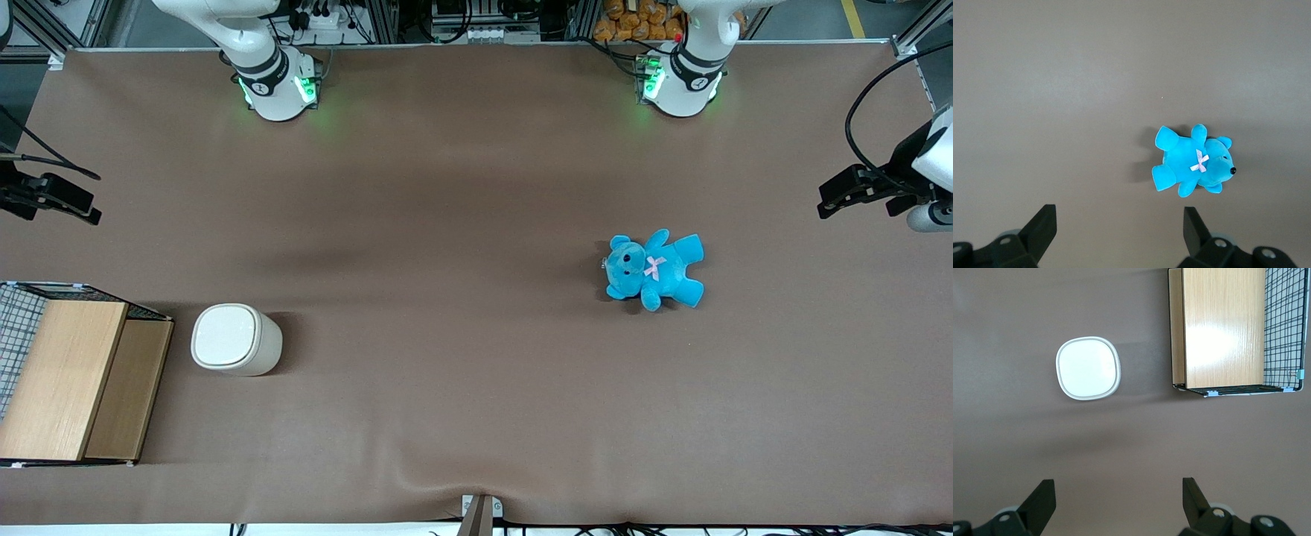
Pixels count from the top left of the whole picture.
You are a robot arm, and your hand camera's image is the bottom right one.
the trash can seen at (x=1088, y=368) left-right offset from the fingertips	0.086 m left
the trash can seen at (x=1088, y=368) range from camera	0.445 m
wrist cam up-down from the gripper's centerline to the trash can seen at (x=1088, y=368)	0.085 m up
